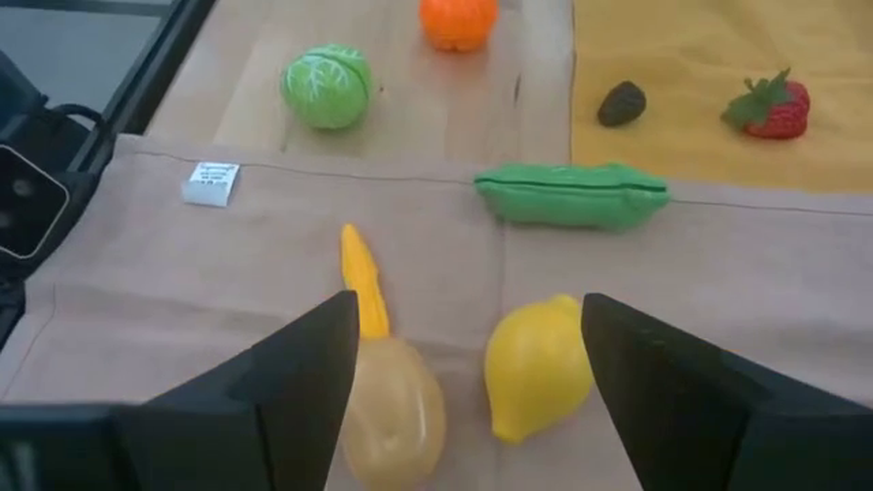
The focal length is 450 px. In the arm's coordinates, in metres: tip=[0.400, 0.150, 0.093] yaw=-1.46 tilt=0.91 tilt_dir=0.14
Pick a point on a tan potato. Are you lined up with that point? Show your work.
Tan potato: pixel (393, 411)
Spot straight below the gripper: (465, 405)
Error right in the picture ≈ -0.027 m
Error up in the picture ≈ -0.009 m
Picture right, in the arm's axes = (cos(yaw), sin(yaw)) = (cos(-1.46), sin(-1.46)) = (0.111, -0.994)
Picture up, in the arm's axes = (-sin(yaw), cos(yaw)) = (0.994, 0.111)
Move = error right × picture right + error up × picture up = -0.027 × (0.111, -0.994) + (-0.009) × (0.994, 0.111) = (-0.012, 0.026) m
Target = tip + move = (0.400, 0.150) + (-0.012, 0.026) = (0.388, 0.176) m
Distance to move = √((-0.012)² + 0.026²) = 0.029 m
Lined up (within 0.02 m)? 0.029 ≥ 0.02, so no
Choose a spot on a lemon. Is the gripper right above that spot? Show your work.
Lemon: pixel (539, 368)
Spot straight below the gripper: (465, 405)
Error right in the picture ≈ 0.027 m
Error up in the picture ≈ 0.005 m
Picture right, in the arm's axes = (cos(yaw), sin(yaw)) = (cos(-1.46), sin(-1.46)) = (0.111, -0.994)
Picture up, in the arm's axes = (-sin(yaw), cos(yaw)) = (0.994, 0.111)
Move = error right × picture right + error up × picture up = 0.027 × (0.111, -0.994) + 0.005 × (0.994, 0.111) = (0.008, -0.026) m
Target = tip + move = (0.400, 0.150) + (0.008, -0.026) = (0.408, 0.124) m
Distance to move = √(0.008² + (-0.026)²) = 0.027 m
Lined up (within 0.02 m)? 0.027 ≥ 0.02, so no
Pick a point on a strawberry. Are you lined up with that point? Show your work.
Strawberry: pixel (776, 109)
Spot straight below the gripper: (465, 405)
Error right in the picture ≈ 0.181 m
Error up in the picture ≈ 0.155 m
Picture right, in the arm's axes = (cos(yaw), sin(yaw)) = (cos(-1.46), sin(-1.46)) = (0.111, -0.994)
Picture up, in the arm's axes = (-sin(yaw), cos(yaw)) = (0.994, 0.111)
Move = error right × picture right + error up × picture up = 0.181 × (0.111, -0.994) + 0.155 × (0.994, 0.111) = (0.174, -0.163) m
Target = tip + move = (0.400, 0.150) + (0.174, -0.163) = (0.574, -0.013) m
Distance to move = √(0.174² + (-0.163)²) = 0.238 m
Lined up (within 0.02 m)? 0.238 ≥ 0.02, so no
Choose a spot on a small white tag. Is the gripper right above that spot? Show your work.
Small white tag: pixel (212, 184)
Spot straight below the gripper: (465, 405)
Error right in the picture ≈ -0.140 m
Error up in the picture ≈ 0.117 m
Picture right, in the arm's axes = (cos(yaw), sin(yaw)) = (cos(-1.46), sin(-1.46)) = (0.111, -0.994)
Picture up, in the arm's axes = (-sin(yaw), cos(yaw)) = (0.994, 0.111)
Move = error right × picture right + error up × picture up = -0.140 × (0.111, -0.994) + 0.117 × (0.994, 0.111) = (0.101, 0.152) m
Target = tip + move = (0.400, 0.150) + (0.101, 0.152) = (0.501, 0.302) m
Distance to move = √(0.101² + 0.152²) = 0.182 m
Lined up (within 0.02 m)? 0.182 ≥ 0.02, so no
